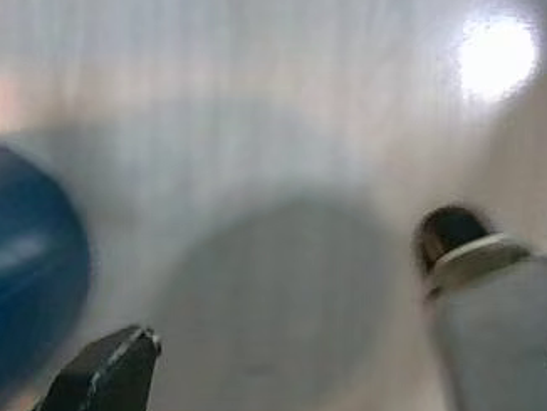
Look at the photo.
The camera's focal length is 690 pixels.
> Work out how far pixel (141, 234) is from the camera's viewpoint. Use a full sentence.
From the lens, pixel (141, 234) is about 25.5 inches away.
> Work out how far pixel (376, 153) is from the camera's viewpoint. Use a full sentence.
From the lens, pixel (376, 153) is about 23.7 inches away.
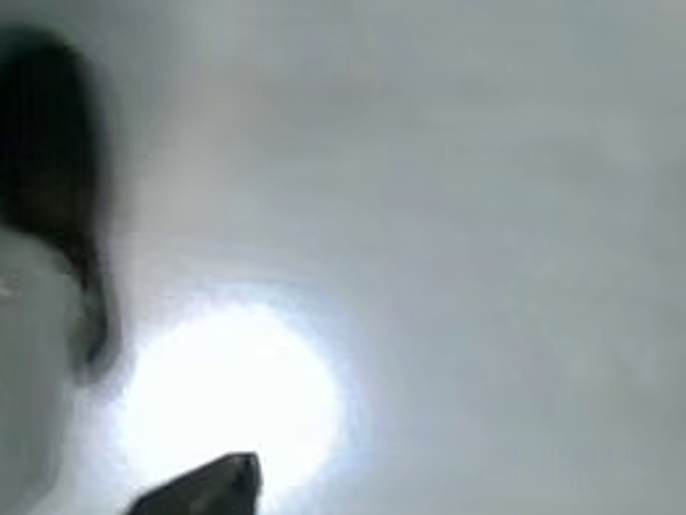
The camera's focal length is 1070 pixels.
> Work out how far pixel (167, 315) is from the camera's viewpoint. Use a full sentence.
From the lens, pixel (167, 315) is about 22.8 inches away.
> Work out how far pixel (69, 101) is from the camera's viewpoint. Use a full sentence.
From the lens, pixel (69, 101) is about 22.0 inches away.
